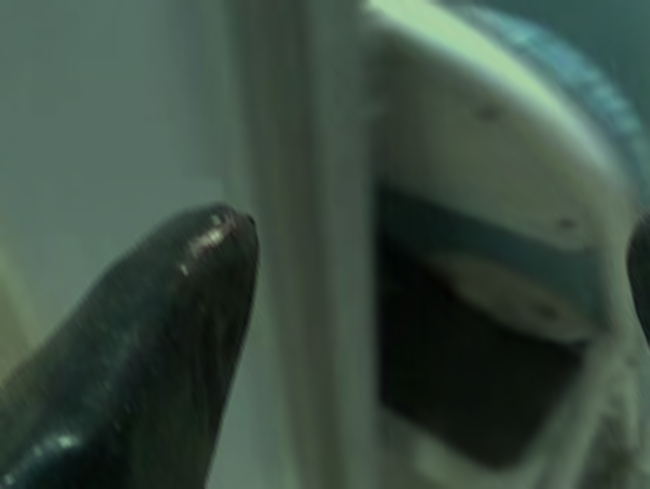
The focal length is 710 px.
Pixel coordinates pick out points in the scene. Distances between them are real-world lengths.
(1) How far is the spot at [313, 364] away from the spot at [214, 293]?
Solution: 179 millimetres
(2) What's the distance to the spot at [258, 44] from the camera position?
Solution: 178 millimetres
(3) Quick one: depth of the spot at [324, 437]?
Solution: 291 millimetres
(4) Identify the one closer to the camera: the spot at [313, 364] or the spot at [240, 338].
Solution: The spot at [240, 338]
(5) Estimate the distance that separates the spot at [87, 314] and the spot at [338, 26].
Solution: 124 millimetres
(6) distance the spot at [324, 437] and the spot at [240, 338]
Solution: 205 millimetres
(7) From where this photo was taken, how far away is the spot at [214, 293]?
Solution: 84 millimetres
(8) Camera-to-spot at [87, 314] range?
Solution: 72 millimetres
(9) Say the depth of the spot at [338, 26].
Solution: 176 millimetres
